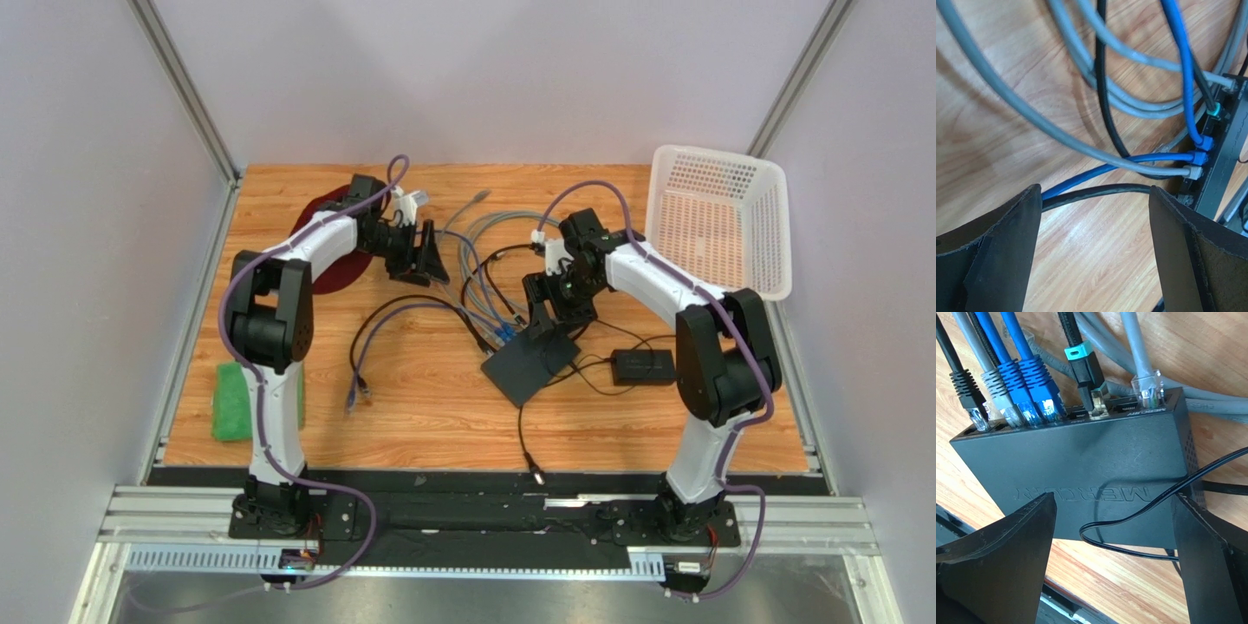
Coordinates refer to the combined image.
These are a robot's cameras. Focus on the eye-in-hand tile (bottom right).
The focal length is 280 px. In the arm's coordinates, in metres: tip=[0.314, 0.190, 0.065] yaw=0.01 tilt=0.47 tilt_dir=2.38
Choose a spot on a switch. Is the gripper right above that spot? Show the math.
Switch: pixel (1099, 461)
Where the gripper would land: (1119, 487)
Gap right in the image ≈ -0.011 m
Gap up in the image ≈ 0.015 m
Image right, in the arm's axes = (cos(yaw), sin(yaw)) = (cos(0.01), sin(0.01)) = (1.000, 0.010)
Image up, in the arm's axes = (-sin(yaw), cos(yaw)) = (-0.010, 1.000)
Move = gap right × image right + gap up × image up = -0.011 × (1.000, 0.010) + 0.015 × (-0.010, 1.000) = (-0.011, 0.015) m
Target = tip + move = (0.314, 0.190) + (-0.011, 0.015) = (0.303, 0.205) m
Length of the move = √((-0.011)² + 0.015²) = 0.019 m
Lined up (within 0.02 m)? 0.019 < 0.02, so yes
